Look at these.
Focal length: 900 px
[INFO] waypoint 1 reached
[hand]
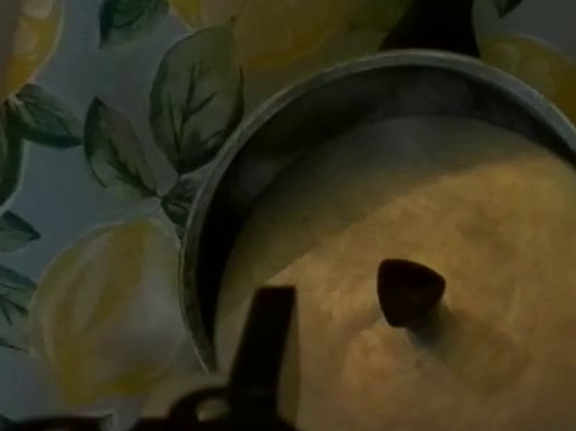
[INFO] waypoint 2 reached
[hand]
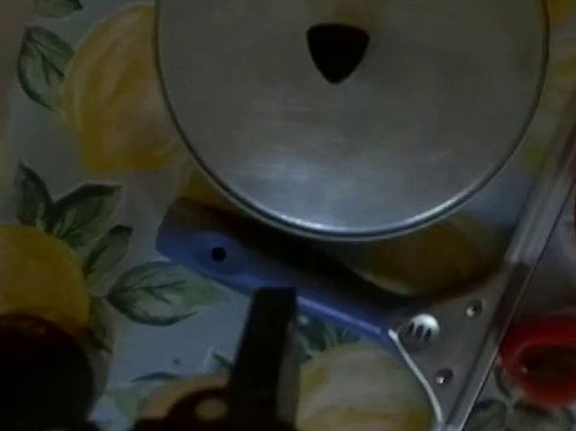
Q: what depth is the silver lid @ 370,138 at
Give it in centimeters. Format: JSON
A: {"result_cm": 31.6}
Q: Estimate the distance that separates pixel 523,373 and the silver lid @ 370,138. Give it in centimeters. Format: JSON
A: {"result_cm": 16.3}
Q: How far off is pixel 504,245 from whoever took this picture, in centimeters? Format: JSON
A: {"result_cm": 42.2}
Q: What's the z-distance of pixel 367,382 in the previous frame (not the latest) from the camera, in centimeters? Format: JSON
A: {"result_cm": 30.7}
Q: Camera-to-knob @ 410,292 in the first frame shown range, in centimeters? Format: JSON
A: {"result_cm": 27.9}
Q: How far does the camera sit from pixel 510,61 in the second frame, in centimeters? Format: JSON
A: {"result_cm": 30.6}
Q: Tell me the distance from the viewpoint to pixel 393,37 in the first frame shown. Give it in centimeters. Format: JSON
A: {"result_cm": 32.9}
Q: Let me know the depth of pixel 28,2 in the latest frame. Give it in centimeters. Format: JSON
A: {"result_cm": 125.6}
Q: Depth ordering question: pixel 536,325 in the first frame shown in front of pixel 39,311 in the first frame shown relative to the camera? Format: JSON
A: {"result": true}
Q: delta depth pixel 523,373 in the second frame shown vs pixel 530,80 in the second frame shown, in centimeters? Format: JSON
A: {"result_cm": 10.8}
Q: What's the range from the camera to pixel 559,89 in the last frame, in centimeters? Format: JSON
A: {"result_cm": 40.0}
